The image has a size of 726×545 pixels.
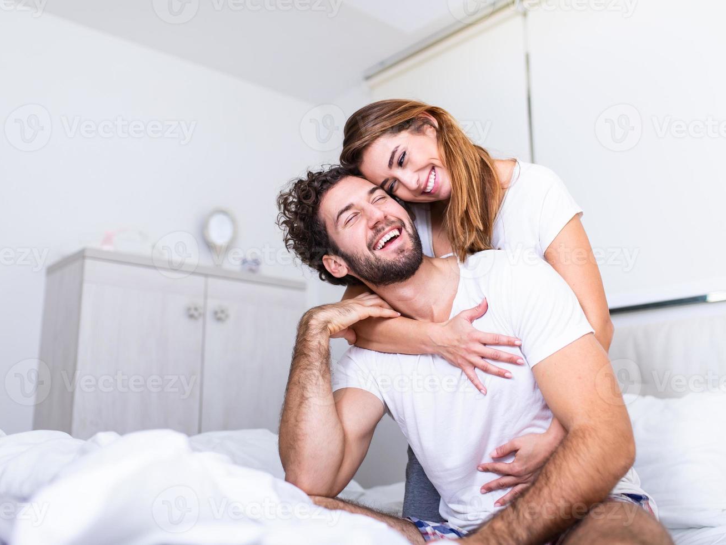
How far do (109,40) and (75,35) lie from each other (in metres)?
0.17

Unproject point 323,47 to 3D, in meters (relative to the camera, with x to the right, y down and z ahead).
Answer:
(-0.21, -1.21, 3.56)

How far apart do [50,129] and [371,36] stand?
1.67m

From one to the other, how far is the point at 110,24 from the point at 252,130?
976mm

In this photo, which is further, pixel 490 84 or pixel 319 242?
pixel 490 84

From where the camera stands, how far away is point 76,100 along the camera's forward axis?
3284 mm

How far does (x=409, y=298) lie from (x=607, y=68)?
5.35 feet

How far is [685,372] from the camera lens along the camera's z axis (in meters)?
2.08

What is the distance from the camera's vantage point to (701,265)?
2264mm

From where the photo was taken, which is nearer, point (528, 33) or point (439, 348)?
point (439, 348)

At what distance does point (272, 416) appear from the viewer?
3312 mm

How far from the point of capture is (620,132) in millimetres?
2592

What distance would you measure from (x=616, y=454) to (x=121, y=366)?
2.20m

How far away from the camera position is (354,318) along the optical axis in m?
1.62

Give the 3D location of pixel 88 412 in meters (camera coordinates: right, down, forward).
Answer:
(-1.11, 0.56, 2.66)

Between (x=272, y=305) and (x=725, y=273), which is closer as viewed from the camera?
(x=725, y=273)

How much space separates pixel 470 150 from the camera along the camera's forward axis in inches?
69.2

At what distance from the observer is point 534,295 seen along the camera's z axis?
4.56ft

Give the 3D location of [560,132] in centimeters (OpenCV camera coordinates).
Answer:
(85, -60, 284)

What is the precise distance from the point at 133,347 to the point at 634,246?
6.85 feet

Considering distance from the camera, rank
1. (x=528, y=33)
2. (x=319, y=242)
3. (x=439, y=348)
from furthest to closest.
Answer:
(x=528, y=33)
(x=319, y=242)
(x=439, y=348)

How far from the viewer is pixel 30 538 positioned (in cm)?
71

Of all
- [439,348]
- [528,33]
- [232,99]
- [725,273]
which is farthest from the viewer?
[232,99]
